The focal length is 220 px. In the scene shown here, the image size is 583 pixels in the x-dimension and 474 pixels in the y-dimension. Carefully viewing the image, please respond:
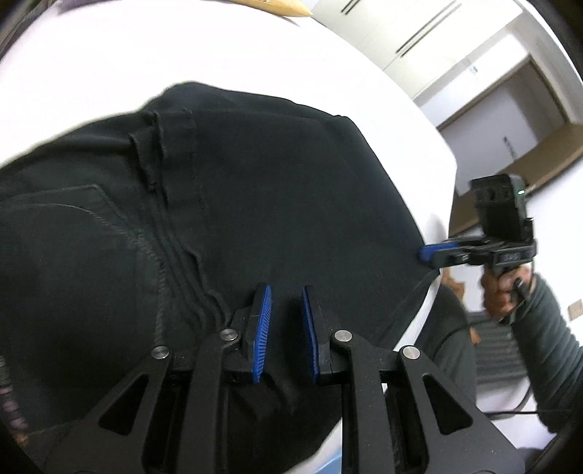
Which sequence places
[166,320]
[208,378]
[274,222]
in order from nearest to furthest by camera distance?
[208,378] < [166,320] < [274,222]

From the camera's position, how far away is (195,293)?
0.144 metres

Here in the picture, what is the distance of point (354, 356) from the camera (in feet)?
0.246

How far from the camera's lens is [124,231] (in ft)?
0.439

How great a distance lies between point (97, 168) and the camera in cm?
12.9

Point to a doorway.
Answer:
(517, 106)

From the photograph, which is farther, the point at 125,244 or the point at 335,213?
the point at 335,213

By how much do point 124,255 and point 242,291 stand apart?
90mm

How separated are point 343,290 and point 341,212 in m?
0.078

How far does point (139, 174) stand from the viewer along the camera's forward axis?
148mm

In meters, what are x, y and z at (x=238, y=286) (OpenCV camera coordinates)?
(-0.034, 0.034, 0.157)

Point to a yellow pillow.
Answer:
[276, 5]

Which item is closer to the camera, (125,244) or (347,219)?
(125,244)

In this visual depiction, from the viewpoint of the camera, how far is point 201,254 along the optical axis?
156 millimetres

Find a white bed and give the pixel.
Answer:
(182,61)

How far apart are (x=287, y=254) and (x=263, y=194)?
0.182ft

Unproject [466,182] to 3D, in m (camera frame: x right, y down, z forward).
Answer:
(2.407, -0.748, 2.205)

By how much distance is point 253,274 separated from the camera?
165 mm

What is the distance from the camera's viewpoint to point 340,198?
0.745 feet

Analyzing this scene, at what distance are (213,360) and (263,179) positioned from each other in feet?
0.508
